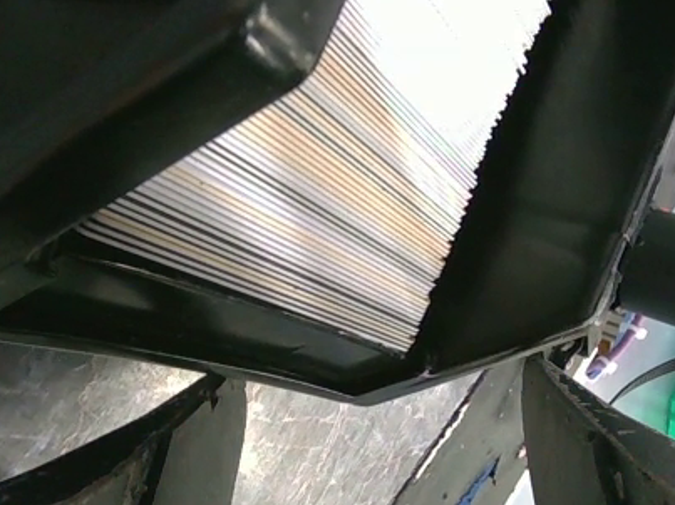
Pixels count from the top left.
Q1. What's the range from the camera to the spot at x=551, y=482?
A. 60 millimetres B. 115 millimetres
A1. B

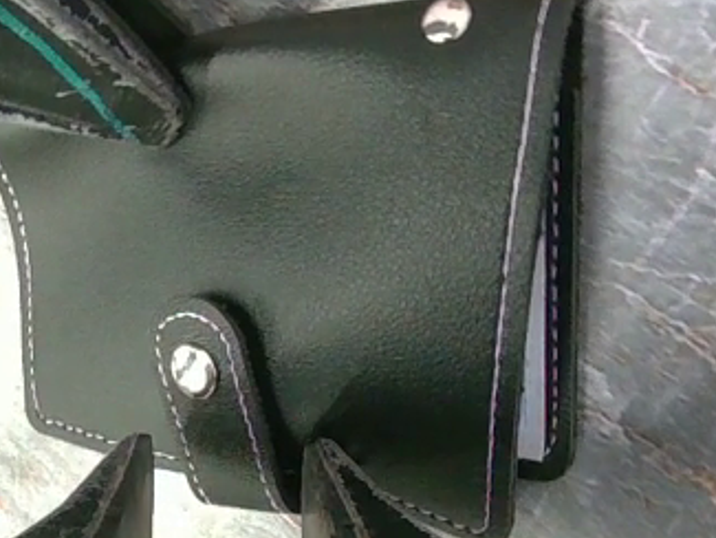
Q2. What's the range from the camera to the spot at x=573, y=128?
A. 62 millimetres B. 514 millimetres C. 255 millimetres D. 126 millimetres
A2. D

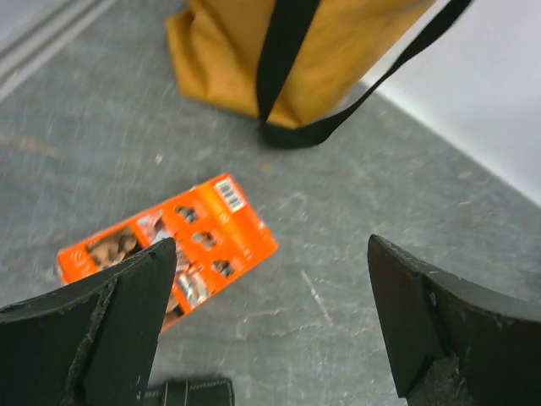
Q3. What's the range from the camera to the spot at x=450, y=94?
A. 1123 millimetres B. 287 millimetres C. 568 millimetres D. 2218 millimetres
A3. C

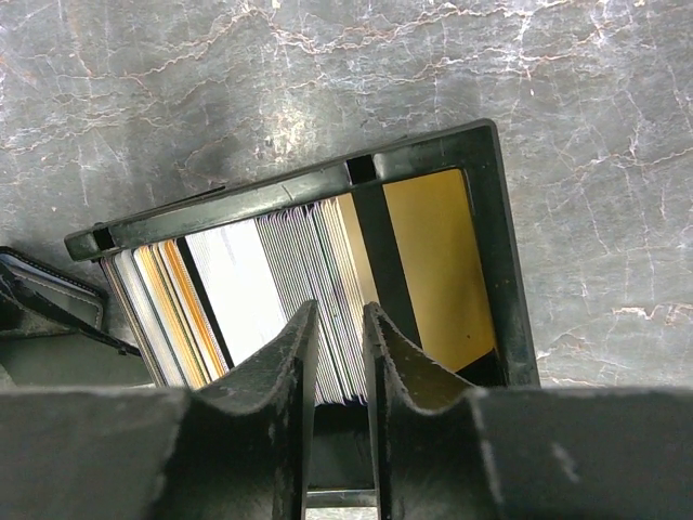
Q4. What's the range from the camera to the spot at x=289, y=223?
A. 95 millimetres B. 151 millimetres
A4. B

